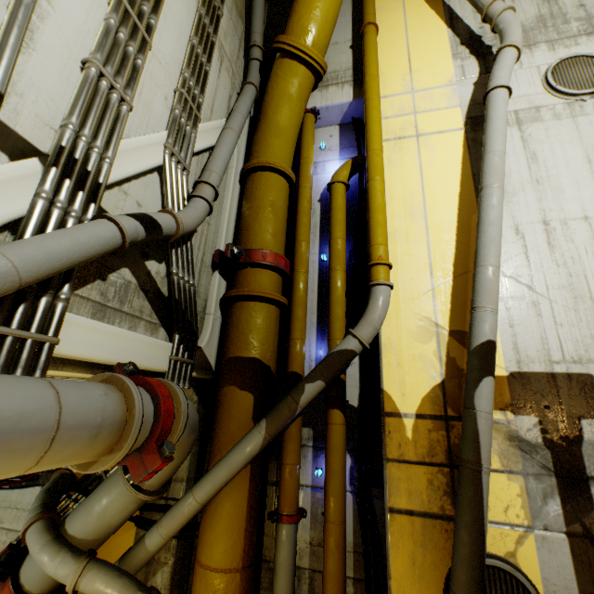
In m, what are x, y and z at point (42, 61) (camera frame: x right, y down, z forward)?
(-1.81, -1.67, 2.11)

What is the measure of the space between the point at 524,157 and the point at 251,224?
391 centimetres

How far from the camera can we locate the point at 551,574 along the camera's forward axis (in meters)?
2.68

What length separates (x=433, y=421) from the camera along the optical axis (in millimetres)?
3287

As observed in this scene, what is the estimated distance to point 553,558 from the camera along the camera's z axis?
271 cm

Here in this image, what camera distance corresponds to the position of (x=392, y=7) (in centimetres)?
569

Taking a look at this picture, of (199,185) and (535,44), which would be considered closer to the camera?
(199,185)

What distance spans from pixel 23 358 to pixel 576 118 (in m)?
6.58

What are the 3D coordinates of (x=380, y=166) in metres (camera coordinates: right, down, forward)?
(1.15, -1.80, 4.10)

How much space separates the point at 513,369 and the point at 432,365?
0.82 metres

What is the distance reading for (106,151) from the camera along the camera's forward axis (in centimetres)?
246

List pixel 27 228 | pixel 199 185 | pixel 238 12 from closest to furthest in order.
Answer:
pixel 27 228
pixel 199 185
pixel 238 12

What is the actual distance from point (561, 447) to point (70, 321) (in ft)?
14.9

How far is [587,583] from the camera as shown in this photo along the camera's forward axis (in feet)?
8.57

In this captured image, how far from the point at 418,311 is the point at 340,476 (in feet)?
7.06

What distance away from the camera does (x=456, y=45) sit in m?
5.00

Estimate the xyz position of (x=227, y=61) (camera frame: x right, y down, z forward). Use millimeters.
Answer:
(-1164, -3961, 5000)

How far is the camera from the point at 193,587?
3160 mm

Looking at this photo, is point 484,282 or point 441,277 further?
point 441,277

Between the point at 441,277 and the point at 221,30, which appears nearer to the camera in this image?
the point at 441,277

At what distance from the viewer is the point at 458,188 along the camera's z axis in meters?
4.13

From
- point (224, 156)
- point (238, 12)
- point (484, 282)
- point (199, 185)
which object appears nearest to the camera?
point (484, 282)

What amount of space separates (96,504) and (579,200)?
6.59 metres
